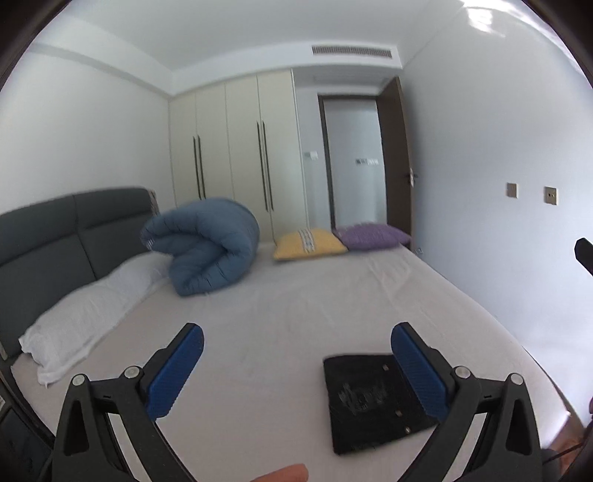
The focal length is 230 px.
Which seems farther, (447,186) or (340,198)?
(340,198)

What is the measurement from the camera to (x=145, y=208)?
155.4cm

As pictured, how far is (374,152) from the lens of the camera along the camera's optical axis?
9.894ft

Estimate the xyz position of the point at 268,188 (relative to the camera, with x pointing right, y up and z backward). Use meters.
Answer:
(-0.320, 0.721, -2.466)

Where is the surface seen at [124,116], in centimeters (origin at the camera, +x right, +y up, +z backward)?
(-167.1, 131.6, -140.9)

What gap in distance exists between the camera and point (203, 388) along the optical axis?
0.43 meters

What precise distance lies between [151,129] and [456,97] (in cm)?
300.4

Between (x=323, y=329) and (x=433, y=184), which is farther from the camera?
(x=433, y=184)

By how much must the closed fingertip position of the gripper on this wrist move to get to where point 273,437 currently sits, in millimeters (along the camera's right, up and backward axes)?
(-43, -302, -181)

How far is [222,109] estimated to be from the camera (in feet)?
7.11

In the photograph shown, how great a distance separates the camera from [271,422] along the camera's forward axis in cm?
34.8

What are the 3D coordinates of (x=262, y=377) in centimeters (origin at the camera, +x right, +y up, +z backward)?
(-8.1, -29.1, -46.9)

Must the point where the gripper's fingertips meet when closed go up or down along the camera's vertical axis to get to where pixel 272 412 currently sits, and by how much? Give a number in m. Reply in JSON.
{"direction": "down", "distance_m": 0.284}

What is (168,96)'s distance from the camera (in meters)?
1.99

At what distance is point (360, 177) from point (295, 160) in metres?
1.22

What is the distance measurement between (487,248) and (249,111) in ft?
8.84

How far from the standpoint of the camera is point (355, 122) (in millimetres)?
2855

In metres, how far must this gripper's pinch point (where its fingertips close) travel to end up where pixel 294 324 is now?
0.58

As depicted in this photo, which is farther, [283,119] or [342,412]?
[283,119]

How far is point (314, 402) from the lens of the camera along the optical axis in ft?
1.29

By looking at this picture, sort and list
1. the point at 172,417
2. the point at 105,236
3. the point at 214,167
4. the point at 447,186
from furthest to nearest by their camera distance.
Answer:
the point at 214,167 > the point at 447,186 > the point at 105,236 > the point at 172,417

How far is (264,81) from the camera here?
6.795 feet

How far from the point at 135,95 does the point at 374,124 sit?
10.371ft

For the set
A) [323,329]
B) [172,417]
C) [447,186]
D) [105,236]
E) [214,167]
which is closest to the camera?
[172,417]

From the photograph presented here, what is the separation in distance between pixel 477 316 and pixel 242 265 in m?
0.94

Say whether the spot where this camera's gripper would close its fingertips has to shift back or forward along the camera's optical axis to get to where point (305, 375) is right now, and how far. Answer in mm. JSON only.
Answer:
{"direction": "forward", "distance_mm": 339}

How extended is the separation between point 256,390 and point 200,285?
618 mm
